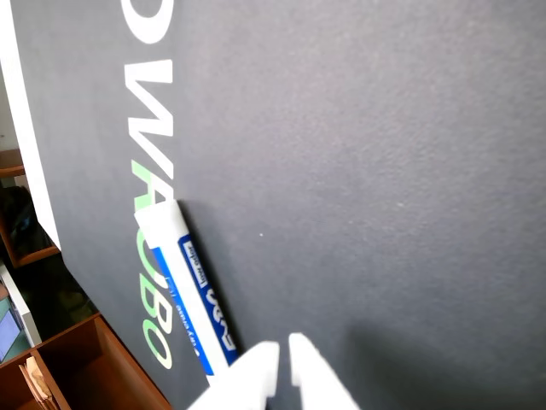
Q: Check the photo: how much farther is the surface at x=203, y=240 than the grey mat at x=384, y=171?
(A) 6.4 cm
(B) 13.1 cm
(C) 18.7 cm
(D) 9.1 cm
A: (A)
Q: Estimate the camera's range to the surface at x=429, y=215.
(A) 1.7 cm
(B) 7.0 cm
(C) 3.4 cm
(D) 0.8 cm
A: (B)
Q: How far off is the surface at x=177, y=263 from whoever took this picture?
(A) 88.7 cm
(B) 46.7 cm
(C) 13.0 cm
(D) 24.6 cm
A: (C)
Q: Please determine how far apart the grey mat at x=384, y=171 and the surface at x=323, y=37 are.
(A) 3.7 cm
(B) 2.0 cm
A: (A)
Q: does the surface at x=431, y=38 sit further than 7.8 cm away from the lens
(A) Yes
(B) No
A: (B)
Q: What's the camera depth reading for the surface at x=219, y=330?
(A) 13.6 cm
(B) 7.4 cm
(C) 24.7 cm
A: (A)
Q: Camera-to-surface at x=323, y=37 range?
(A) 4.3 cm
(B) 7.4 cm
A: (B)
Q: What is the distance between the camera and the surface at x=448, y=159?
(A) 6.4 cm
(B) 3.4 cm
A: (A)
